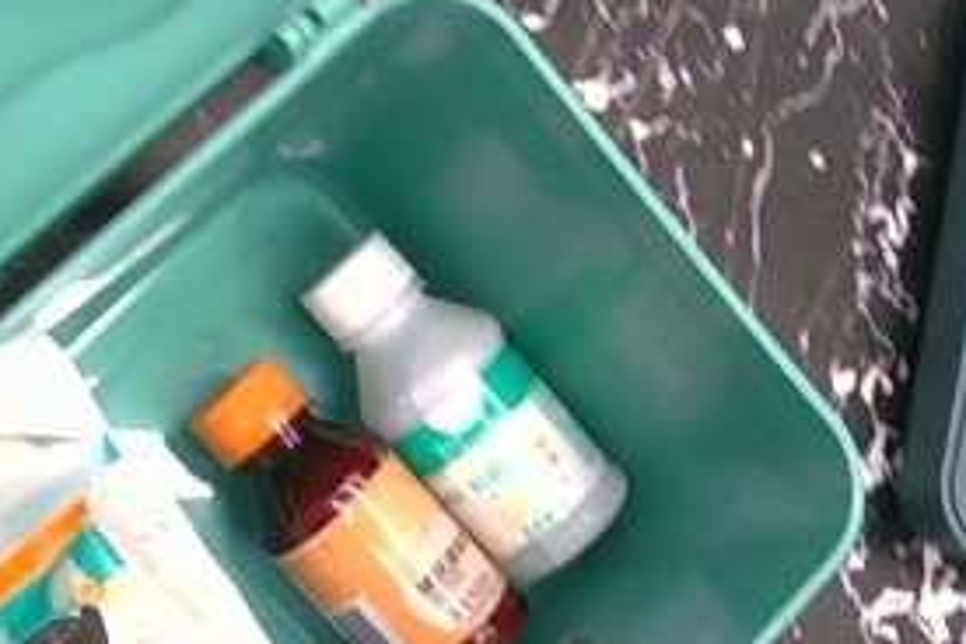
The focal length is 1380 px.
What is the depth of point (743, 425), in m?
0.32
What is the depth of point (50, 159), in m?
0.27
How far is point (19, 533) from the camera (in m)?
0.31
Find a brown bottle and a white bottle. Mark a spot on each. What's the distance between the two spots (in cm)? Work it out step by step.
Brown bottle: pixel (355, 530), depth ≈ 34.9 cm
White bottle: pixel (474, 421), depth ≈ 36.0 cm
Gap in the image plane ≈ 4.2 cm
Depth gap = 36.0 − 34.9 = 1.1 cm
Distance = √(gap in the image plane² + depth gap²) = √(4.2² + 1.1²) = 4.3 cm
